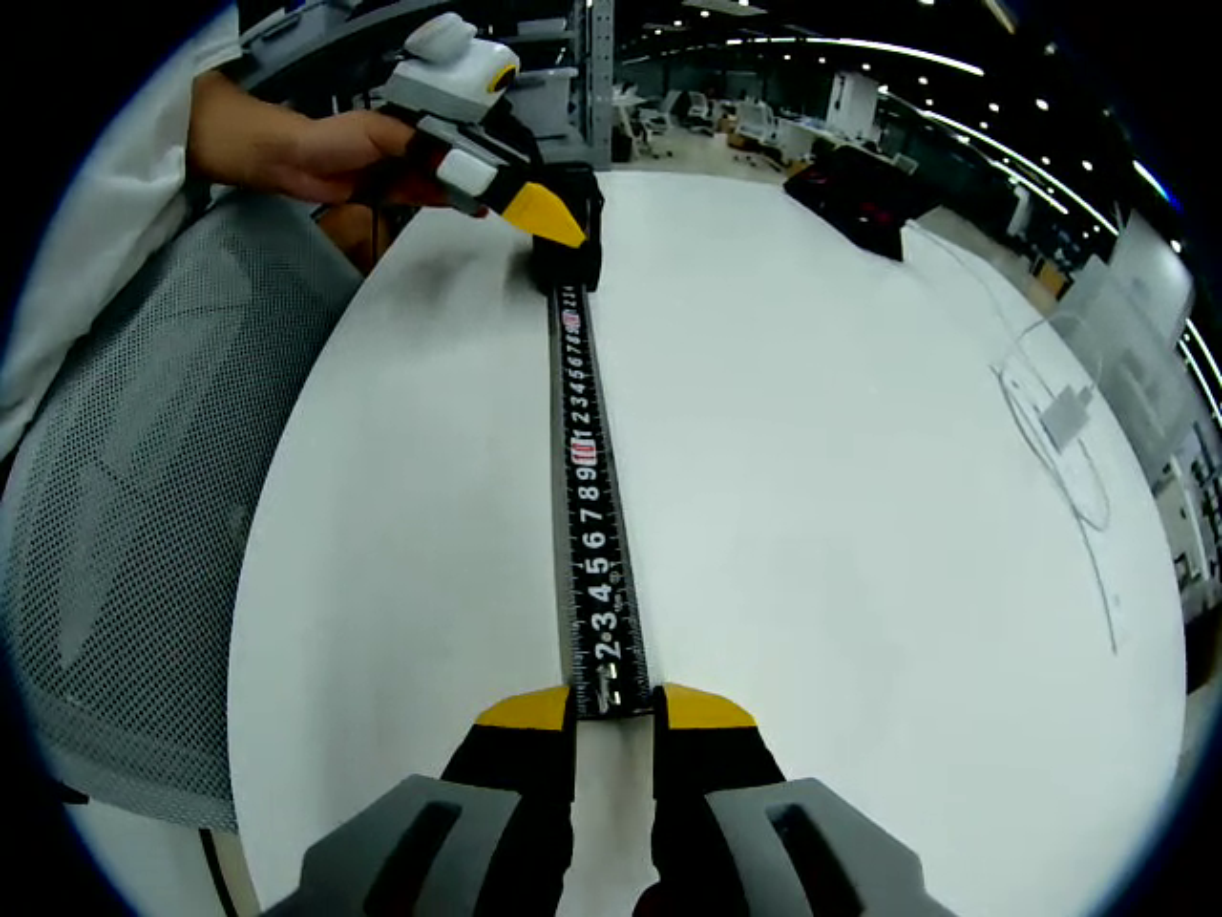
<question>What's the black tape measure's width? (in cm) Digits only.</question>
<answer>2.5</answer>
<question>The black tape measure is how far from the camera? (in cm) Digits only.</question>
<answer>11.6</answer>
